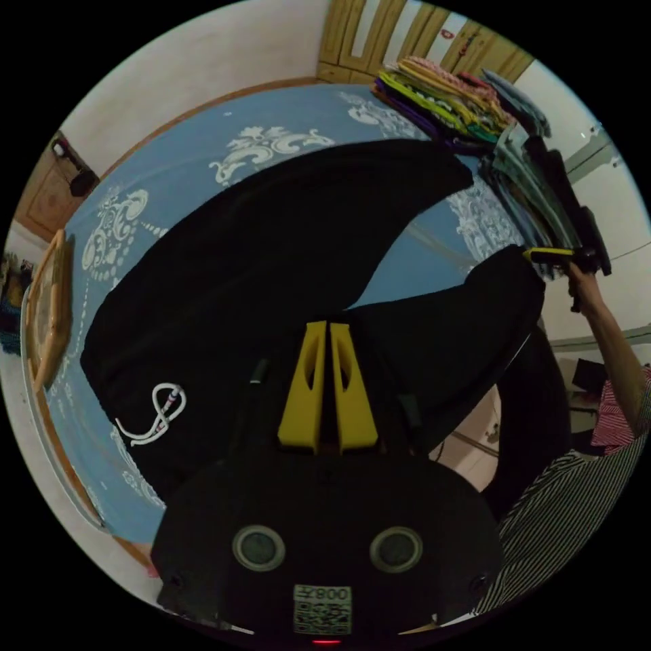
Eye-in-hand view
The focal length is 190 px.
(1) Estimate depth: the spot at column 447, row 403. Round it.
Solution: I'd say 25 cm.
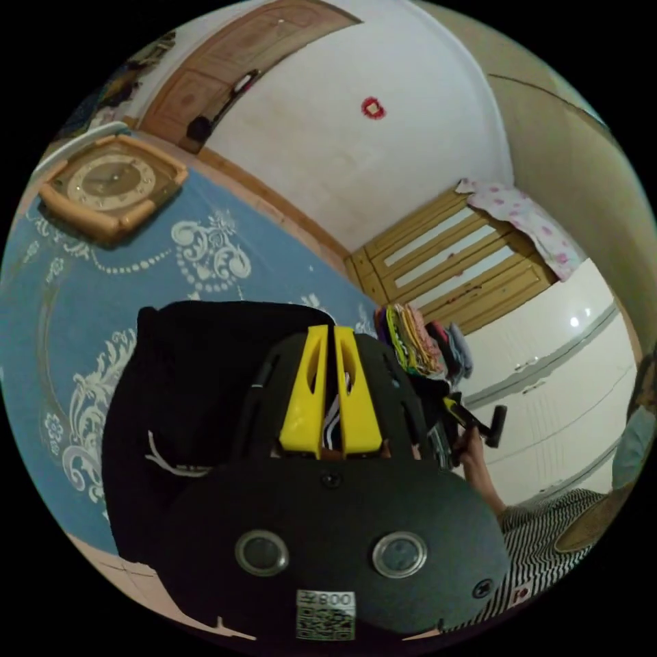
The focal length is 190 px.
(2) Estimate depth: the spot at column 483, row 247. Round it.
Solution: I'd say 154 cm.
